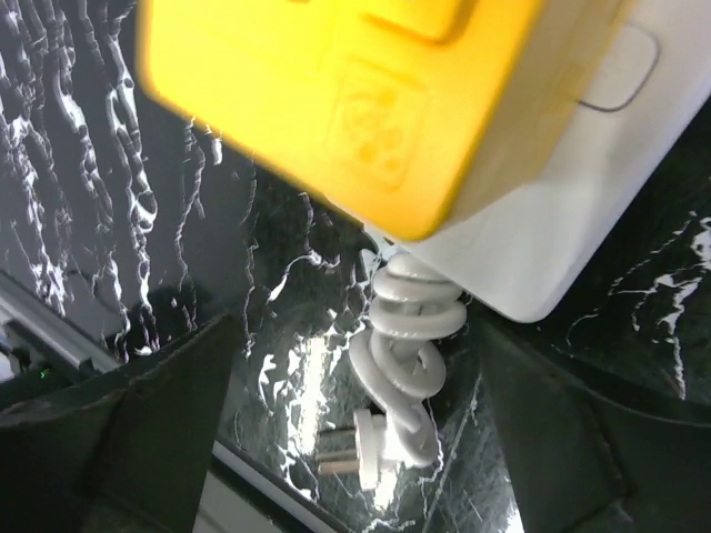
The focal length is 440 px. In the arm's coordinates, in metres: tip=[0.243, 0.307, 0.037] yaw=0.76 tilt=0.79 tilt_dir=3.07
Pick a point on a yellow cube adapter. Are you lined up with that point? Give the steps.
Yellow cube adapter: pixel (408, 110)
Where the gripper would land if it went straight down: (367, 319)
Offset right in the image ≈ 0.052 m
Offset up in the image ≈ 0.066 m
Image right, in the arm's axes = (cos(yaw), sin(yaw)) = (cos(0.76), sin(0.76)) = (0.725, 0.689)
Image up, in the arm's axes = (-sin(yaw), cos(yaw)) = (-0.689, 0.725)
Move = offset right * image right + offset up * image up = 0.052 * (0.725, 0.689) + 0.066 * (-0.689, 0.725) = (-0.008, 0.084) m
Target = tip + move = (0.243, 0.307) + (-0.008, 0.084) = (0.235, 0.391) m
Length of the move = sqrt((-0.008)^2 + 0.084^2) = 0.084 m
Lined up (within 0.02 m)? 0.084 >= 0.02, so no
